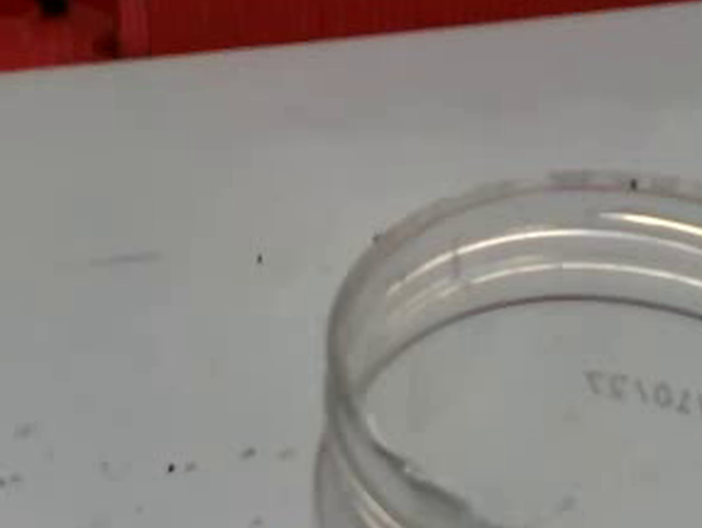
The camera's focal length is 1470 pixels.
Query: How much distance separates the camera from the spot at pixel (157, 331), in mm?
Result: Estimated at 501 millimetres.
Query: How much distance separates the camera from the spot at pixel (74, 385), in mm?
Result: Estimated at 475 millimetres.
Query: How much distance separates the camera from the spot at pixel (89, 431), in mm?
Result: Estimated at 455 millimetres.
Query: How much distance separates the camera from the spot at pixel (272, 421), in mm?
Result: Estimated at 458 millimetres.
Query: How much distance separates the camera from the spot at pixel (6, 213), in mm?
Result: Estimated at 569 millimetres.
